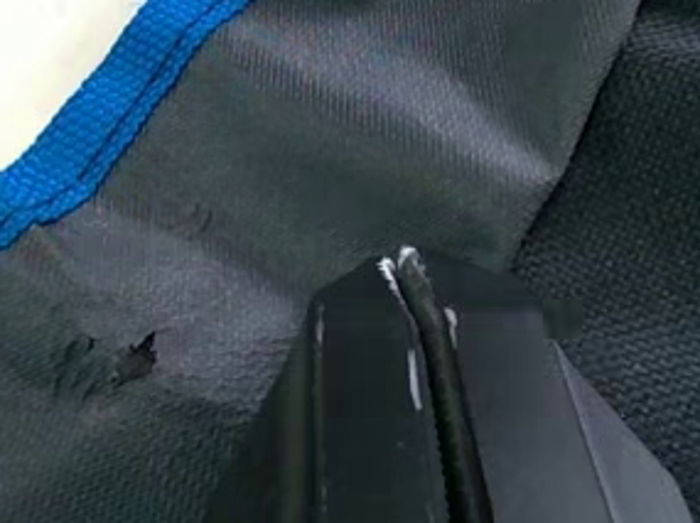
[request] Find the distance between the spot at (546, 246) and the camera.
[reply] 0.103 m.
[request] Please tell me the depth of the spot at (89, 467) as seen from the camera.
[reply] 0.088 m.
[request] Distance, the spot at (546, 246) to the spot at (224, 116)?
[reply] 0.040 m.
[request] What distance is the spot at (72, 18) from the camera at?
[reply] 0.128 m.
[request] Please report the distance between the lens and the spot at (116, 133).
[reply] 0.112 m.
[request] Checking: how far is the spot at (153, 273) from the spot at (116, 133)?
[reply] 0.020 m.
